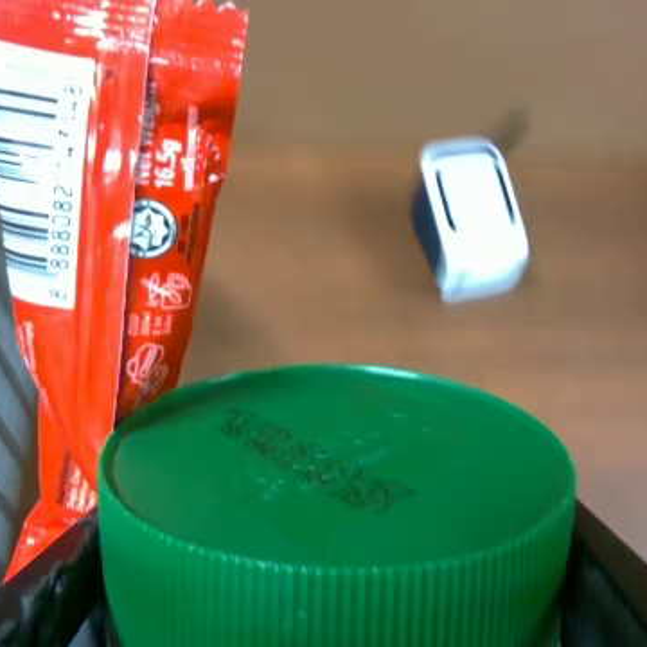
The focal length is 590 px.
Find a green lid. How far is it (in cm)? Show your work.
Position in the image: (338, 500)
Edge pixels: (99, 506), (574, 506)
Size in pixels = 574 - 99 = 475 px
Real size ≈ 6.0 cm
Distance from the camera = focal length × real size / size in pixels = 590 × 6.0 / 475 = 7.5 cm
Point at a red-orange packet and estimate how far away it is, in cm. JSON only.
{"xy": [54, 51], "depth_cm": 8.4}
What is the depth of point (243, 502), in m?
0.071
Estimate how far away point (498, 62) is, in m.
0.588
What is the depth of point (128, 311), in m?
0.092
